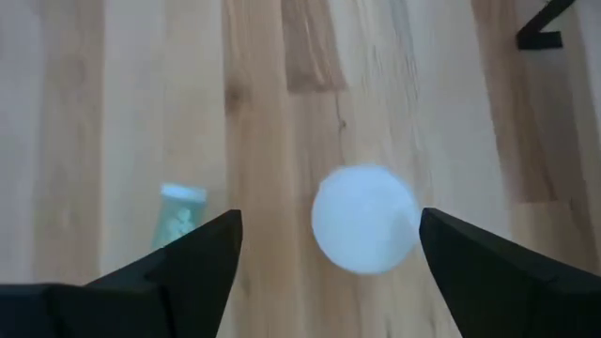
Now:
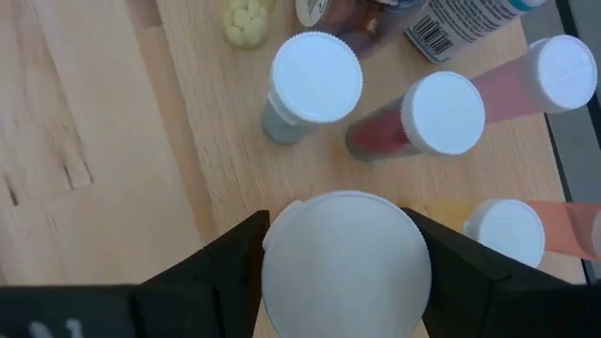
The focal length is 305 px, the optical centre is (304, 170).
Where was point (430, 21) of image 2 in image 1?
out of view
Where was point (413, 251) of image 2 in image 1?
moved
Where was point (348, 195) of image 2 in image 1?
moved
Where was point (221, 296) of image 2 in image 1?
on the gripper
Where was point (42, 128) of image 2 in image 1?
[420, 282]
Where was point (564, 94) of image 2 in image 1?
out of view
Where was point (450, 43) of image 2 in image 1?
out of view
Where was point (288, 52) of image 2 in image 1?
out of view
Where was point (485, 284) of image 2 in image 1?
on the gripper
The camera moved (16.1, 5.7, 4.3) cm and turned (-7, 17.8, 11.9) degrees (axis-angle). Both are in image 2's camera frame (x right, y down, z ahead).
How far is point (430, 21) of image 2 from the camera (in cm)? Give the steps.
In image 1: out of view, so can't triangulate
Depth by eye ≈ 13.9 cm
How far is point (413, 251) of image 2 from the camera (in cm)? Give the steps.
In image 1: it moved, so can't triangulate
Depth by eye ≈ 8.2 cm
